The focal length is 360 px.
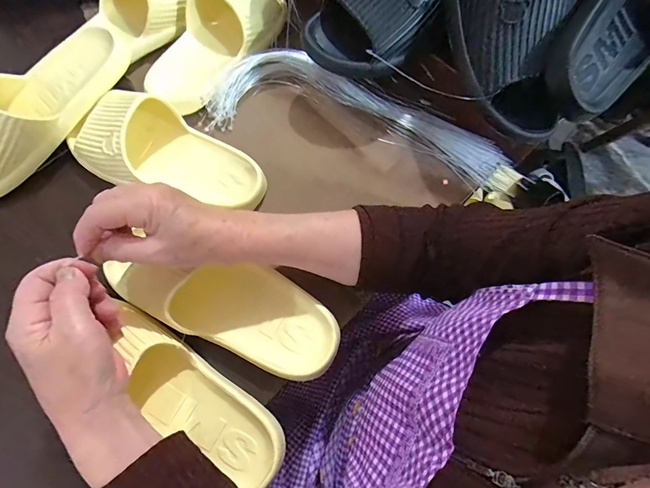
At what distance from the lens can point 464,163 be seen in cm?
44.6

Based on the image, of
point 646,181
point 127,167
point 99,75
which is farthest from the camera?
point 646,181

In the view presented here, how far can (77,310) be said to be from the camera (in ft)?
0.84

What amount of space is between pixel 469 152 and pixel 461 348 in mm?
291

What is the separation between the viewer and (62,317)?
0.25 m

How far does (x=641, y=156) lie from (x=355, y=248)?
166.9 cm

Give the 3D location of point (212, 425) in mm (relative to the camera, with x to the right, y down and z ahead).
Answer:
(-103, 166, 331)

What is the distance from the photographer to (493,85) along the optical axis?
0.36m

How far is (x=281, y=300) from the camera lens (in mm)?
367

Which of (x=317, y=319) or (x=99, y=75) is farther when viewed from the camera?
(x=99, y=75)

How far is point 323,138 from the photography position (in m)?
0.46

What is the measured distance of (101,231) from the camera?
27.6cm

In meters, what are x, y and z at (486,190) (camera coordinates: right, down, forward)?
(0.196, -0.066, 0.442)

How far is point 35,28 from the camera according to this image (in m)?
0.51

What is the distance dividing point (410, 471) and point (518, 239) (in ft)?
0.57

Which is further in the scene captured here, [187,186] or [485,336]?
[187,186]

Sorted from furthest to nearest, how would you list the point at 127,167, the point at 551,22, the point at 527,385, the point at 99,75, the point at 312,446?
the point at 312,446, the point at 99,75, the point at 127,167, the point at 551,22, the point at 527,385

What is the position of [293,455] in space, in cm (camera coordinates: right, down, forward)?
(-4.4, 29.5, 50.7)

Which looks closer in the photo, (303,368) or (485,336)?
(485,336)

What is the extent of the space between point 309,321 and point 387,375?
0.329 feet

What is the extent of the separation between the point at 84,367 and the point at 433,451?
0.754 ft

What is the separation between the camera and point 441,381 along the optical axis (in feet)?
0.76

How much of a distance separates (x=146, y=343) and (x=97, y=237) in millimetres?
97
